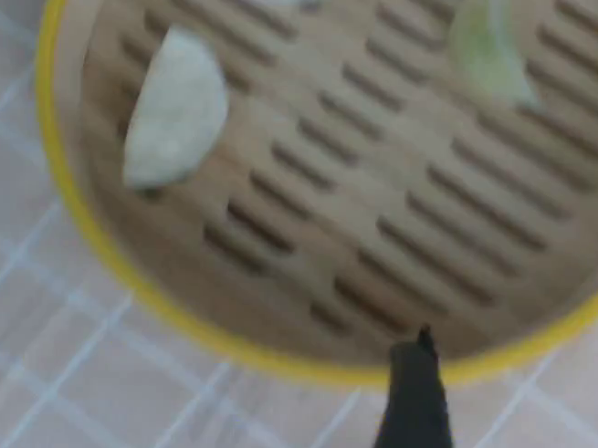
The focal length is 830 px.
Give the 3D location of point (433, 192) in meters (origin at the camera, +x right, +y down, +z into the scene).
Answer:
(0.050, -0.012, 0.307)

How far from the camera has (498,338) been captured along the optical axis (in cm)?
29.7

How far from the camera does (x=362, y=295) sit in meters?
0.308

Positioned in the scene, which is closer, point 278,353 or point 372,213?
point 278,353

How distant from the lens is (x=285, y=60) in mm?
314

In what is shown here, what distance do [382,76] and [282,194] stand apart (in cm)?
5.9

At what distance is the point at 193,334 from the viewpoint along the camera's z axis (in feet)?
0.876

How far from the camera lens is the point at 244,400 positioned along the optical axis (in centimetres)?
32.8

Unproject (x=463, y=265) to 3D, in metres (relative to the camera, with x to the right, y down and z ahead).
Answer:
(0.060, 0.015, 0.305)

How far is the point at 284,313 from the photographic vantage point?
30.7 cm

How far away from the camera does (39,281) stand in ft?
1.111

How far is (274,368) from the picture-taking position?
0.876ft

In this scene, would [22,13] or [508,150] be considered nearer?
[508,150]

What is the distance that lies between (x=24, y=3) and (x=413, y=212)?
188 mm

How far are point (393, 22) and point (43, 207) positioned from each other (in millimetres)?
161

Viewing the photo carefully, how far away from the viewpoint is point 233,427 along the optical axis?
1.074ft

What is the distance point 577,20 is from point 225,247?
155 mm

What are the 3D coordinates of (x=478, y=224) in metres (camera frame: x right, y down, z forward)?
(0.066, 0.000, 0.305)

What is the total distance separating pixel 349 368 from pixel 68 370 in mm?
126

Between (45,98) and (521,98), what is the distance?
0.562ft
